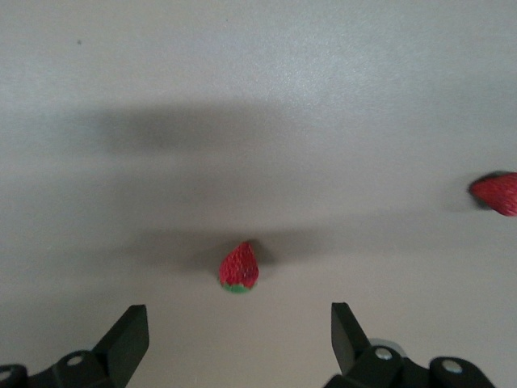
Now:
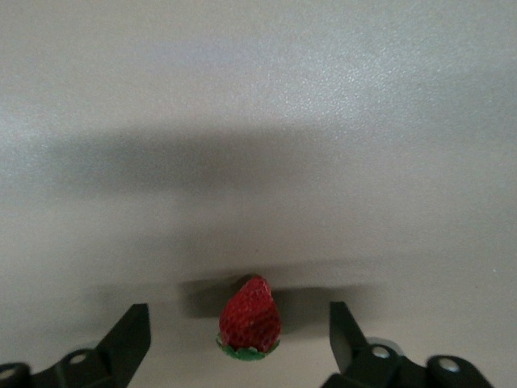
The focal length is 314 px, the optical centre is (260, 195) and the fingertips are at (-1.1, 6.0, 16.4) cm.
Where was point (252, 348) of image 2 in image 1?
[240, 284]
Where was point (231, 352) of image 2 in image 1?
[227, 287]
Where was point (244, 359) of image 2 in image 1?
[234, 292]
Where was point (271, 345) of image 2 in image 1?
[253, 283]
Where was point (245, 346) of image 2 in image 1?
[236, 283]
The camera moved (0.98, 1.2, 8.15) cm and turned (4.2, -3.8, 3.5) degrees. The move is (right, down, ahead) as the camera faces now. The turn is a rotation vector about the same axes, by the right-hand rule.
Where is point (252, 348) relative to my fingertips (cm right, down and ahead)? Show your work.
In image 1: (240, 284)
Lens distortion: small
Without the rotation = (240, 284) rotated by (-4.2, 3.8, -3.5) degrees = (267, 310)
Parallax in y = 310 − 348 = -38 px
Pixels from centre = 310 − 195 = 115 px
Depth = (focal length × move down − pixels from centre × move ahead) / parallax = (314 × 1.2 − 115 × 8.15) / (-38) = (376.8 − 937.25) / (-38) = -560.45 / (-38) = 14.7 cm
Right of the camera = (x − centre x) × depth / focal length = (252 − 260) × 14.7 / 314 = -0.4 cm
Down from the camera = (y − centre y) × depth / focal length = (348 − 195) × 14.7 / 314 = 7.2 cm
Offset = (right, down, depth) − fingertips = (-0.4, 7.2, 14.7) − (-1.1, 6.0, 16.4) = (0.7, 1.2, -1.7) cm
If I closed now, would that point be between the fingertips? maybe
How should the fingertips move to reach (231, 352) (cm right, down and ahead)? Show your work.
In image 1: (227, 287)
Lens distortion: small
Without the rotation = (227, 287) rotated by (-4.2, 3.8, -3.5) degrees = (254, 313)
Parallax in y = 313 − 352 = -39 px
Pixels from centre = 313 − 195 = 118 px
Depth = (focal length × move down − pixels from centre × move ahead) / parallax = (314 × 1.2 − 118 × 8.15) / (-39) = (376.8 − 961.7) / (-39) = -584.9 / (-39) = 15.0 cm
Right of the camera = (x − centre x) × depth / focal length = (231 − 260) × 15.0 / 314 = -1.4 cm
Down from the camera = (y − centre y) × depth / focal length = (352 − 195) × 15.0 / 314 = 7.5 cm
Offset = (right, down, depth) − fingertips = (-1.4, 7.5, 15.0) − (-1.1, 6.0, 16.4) = (-0.3, 1.5, -1.4) cm
If I closed now, would that point be between the fingertips? maybe
